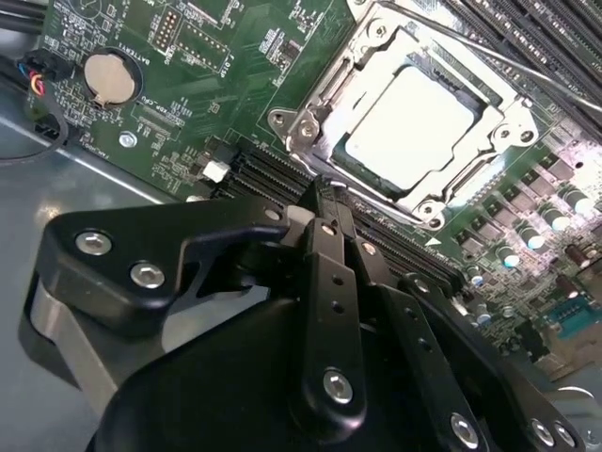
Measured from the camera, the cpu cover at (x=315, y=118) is 0.156 metres away.
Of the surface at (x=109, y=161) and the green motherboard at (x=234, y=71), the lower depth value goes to the green motherboard at (x=234, y=71).
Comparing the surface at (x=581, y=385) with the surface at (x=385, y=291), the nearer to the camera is the surface at (x=385, y=291).
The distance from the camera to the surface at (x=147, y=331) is 0.069 metres.
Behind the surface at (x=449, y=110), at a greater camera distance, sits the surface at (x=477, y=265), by 0.054 metres.
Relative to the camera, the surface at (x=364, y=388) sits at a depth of 0.065 metres.
